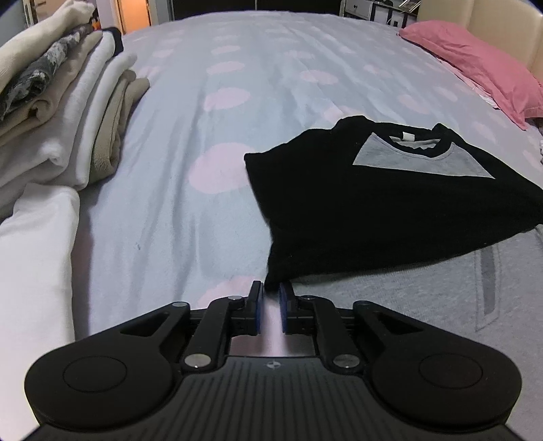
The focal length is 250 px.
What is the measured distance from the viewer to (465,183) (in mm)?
245

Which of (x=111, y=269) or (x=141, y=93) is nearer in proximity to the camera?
(x=111, y=269)

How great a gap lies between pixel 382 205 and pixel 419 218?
0.130ft

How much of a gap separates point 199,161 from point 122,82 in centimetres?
22.2

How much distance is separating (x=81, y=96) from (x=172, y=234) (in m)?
0.198

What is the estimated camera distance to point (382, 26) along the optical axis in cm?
104.3

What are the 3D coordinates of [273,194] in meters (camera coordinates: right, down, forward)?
(0.000, -0.024, 0.217)

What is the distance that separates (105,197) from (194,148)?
0.113 m

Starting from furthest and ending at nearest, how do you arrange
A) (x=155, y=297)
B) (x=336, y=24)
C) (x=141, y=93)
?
(x=336, y=24)
(x=141, y=93)
(x=155, y=297)

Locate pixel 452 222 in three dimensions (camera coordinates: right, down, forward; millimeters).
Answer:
(183, 0, 208)

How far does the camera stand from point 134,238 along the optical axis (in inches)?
7.62

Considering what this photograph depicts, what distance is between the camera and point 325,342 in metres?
0.069

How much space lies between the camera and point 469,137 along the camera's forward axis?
338 mm

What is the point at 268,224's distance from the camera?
0.684 ft

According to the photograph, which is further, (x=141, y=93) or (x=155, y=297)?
(x=141, y=93)

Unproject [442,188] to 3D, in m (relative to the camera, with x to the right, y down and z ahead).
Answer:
(0.191, -0.039, 0.234)

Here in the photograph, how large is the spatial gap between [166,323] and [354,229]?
159mm

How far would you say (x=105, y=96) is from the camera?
0.242m

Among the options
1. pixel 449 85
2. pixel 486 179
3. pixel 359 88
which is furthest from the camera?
pixel 449 85

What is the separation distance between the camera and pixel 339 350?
0.208 feet

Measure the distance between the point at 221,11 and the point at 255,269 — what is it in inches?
100.37

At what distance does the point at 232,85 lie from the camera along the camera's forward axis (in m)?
0.368

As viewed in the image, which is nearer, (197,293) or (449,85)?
(197,293)
